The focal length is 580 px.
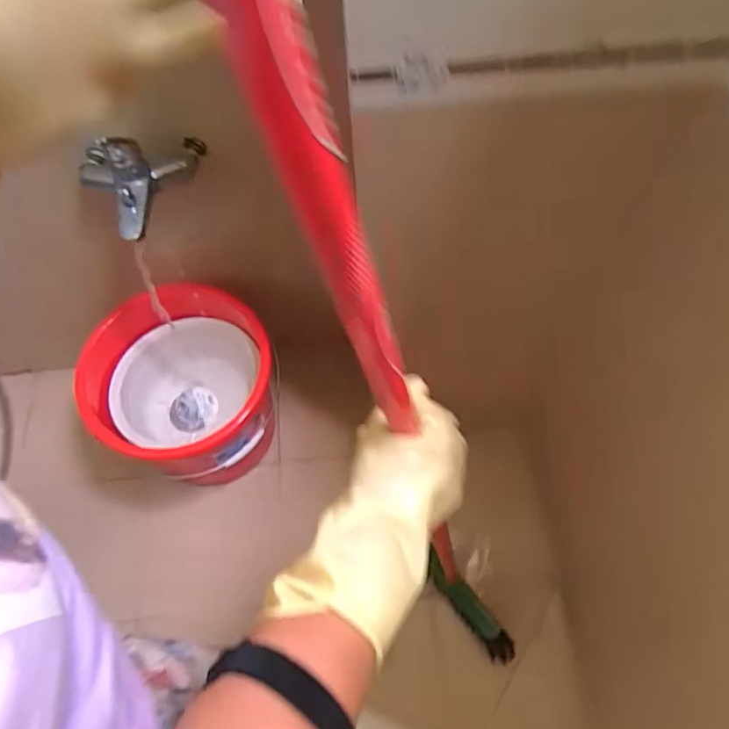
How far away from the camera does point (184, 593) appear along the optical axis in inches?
48.47

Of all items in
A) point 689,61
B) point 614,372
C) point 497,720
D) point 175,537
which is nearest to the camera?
point 689,61

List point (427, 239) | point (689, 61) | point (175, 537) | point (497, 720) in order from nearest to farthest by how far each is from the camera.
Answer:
point (689, 61) < point (427, 239) < point (497, 720) < point (175, 537)

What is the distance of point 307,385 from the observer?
127.8 centimetres

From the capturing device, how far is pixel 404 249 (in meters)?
0.644

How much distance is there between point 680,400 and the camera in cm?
74.1

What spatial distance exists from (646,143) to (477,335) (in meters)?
0.274

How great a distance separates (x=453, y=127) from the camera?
555mm

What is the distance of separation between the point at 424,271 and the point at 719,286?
12.62 inches

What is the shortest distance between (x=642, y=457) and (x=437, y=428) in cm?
52.6

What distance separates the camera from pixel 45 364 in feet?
4.476

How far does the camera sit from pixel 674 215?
0.579 m

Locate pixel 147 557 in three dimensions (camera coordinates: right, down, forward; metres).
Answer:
(-0.476, 0.421, 1.259)

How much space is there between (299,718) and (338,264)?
22.3 centimetres

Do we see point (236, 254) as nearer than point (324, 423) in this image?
Yes

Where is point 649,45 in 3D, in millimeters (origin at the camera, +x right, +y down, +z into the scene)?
(242, -271, 491)

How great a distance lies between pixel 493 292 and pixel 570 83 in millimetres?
229

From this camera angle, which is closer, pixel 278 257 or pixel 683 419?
pixel 683 419

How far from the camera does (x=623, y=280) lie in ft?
2.106

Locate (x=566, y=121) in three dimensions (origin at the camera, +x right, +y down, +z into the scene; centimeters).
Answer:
(19.1, -22.9, 54.5)

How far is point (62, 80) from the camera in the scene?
0.232m

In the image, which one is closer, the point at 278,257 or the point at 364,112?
the point at 364,112

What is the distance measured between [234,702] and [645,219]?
0.558 meters
